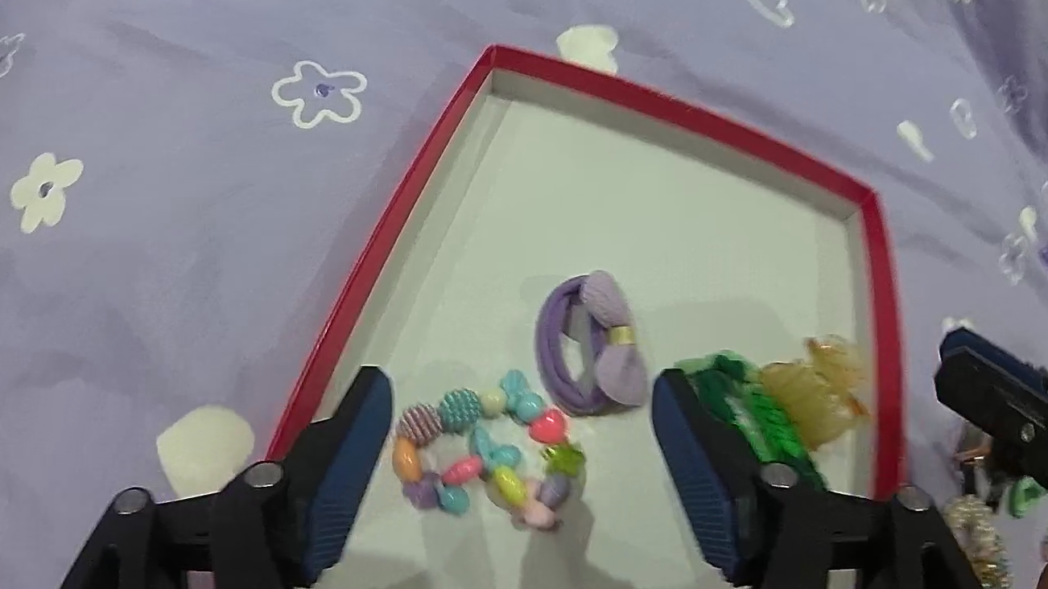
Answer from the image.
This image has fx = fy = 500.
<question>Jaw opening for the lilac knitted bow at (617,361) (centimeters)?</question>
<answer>3.5</answer>
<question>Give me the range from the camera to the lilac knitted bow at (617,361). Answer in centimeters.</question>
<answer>16.3</answer>
